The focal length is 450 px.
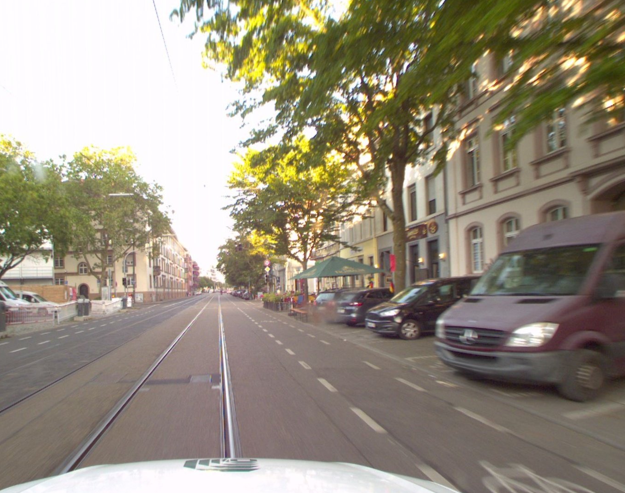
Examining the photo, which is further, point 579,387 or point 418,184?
point 418,184

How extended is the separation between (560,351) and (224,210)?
27.1 meters

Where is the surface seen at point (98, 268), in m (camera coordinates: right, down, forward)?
(-31.77, 3.05, 61.17)

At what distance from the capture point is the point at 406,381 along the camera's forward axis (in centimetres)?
787

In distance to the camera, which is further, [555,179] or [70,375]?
[555,179]

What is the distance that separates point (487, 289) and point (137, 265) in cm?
6156

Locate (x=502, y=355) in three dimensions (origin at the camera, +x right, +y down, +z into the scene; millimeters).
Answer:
(2428, 1470, 6627)

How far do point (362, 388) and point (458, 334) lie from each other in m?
1.63

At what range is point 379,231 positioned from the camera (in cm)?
3121

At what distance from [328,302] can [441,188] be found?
8138mm

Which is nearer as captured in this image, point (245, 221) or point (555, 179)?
point (555, 179)

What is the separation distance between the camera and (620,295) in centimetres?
676

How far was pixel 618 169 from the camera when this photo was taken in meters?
14.1

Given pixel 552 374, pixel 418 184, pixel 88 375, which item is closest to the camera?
pixel 552 374

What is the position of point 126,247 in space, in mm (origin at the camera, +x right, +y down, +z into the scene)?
(-27787, -117, 62367)

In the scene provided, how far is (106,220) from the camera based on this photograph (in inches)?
2035

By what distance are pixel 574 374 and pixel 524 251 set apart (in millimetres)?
2155

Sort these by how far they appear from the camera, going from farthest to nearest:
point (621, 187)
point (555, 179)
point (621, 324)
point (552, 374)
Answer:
point (555, 179), point (621, 187), point (621, 324), point (552, 374)

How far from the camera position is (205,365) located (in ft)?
28.7

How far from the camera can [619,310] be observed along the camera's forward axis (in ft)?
23.3

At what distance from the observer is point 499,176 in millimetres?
18746

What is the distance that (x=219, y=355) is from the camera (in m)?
10.2

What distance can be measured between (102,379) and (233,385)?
2.50m
